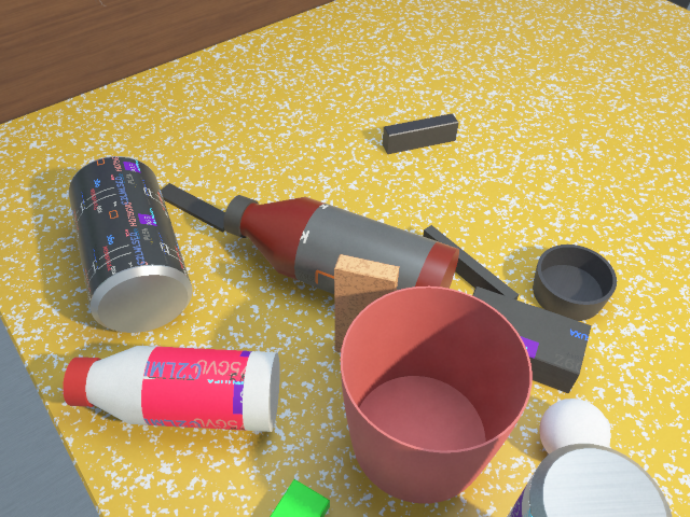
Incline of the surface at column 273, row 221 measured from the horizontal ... 38 degrees
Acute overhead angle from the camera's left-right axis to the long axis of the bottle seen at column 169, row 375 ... 3 degrees
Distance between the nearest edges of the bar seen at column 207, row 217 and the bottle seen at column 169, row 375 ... 129 mm
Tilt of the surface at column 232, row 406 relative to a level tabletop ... 52 degrees
